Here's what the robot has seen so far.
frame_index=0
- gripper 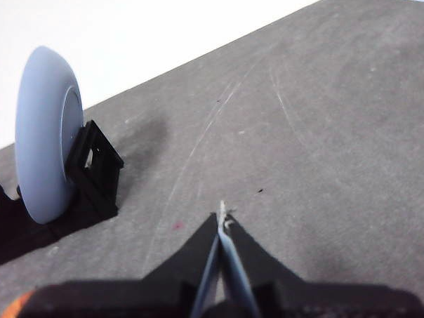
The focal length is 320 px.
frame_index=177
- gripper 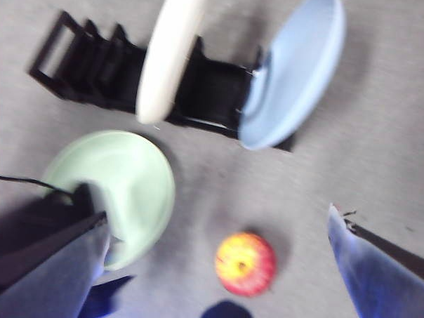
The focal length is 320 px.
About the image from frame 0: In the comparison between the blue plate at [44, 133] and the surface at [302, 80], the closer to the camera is the blue plate at [44, 133].
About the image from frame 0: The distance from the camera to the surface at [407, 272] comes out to 199 millimetres.
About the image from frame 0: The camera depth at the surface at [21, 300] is 227 millimetres.
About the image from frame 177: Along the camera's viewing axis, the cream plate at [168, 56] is 326 millimetres out.
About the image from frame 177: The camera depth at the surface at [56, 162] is 482 millimetres.
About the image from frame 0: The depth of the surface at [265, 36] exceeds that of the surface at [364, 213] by 442 millimetres.
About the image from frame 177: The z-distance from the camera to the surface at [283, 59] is 443 millimetres.
